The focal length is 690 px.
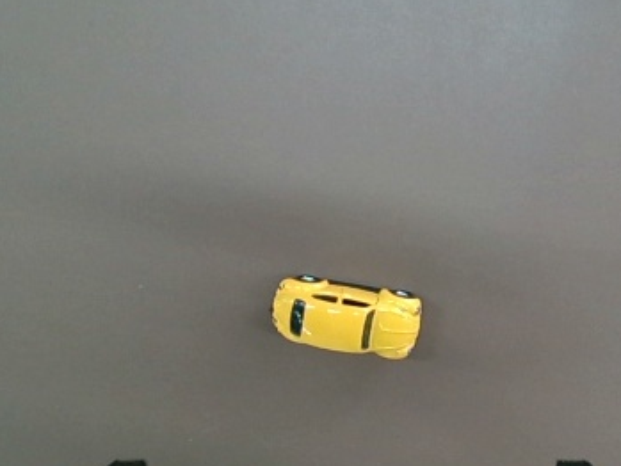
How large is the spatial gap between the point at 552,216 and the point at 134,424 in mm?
352

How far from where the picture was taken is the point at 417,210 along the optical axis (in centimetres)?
49.1

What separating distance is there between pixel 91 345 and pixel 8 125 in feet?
0.557

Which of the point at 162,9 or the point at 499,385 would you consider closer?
the point at 162,9

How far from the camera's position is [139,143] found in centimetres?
50.2

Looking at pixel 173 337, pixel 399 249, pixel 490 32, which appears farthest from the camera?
pixel 173 337

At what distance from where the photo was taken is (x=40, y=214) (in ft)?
1.711

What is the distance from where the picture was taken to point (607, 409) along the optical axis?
0.507m

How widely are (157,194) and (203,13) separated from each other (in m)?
0.131

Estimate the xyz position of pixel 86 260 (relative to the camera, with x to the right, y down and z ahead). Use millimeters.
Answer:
(-161, 20, 525)

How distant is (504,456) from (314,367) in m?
0.163

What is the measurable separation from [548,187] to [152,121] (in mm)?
284

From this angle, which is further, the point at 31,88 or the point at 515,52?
the point at 31,88

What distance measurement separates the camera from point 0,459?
22.36 inches

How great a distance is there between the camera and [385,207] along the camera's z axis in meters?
0.493

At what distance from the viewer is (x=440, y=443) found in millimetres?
527

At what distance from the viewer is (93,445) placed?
0.557m

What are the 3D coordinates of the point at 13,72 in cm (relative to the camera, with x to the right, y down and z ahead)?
(-20.3, -11.2, 50.1)

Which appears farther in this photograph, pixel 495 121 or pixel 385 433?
pixel 385 433

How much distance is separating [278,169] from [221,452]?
225 millimetres

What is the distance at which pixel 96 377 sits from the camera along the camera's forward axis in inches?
21.44

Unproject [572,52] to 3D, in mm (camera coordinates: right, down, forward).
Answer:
(180, -125, 454)

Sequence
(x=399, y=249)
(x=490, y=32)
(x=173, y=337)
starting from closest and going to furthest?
(x=490, y=32) → (x=399, y=249) → (x=173, y=337)
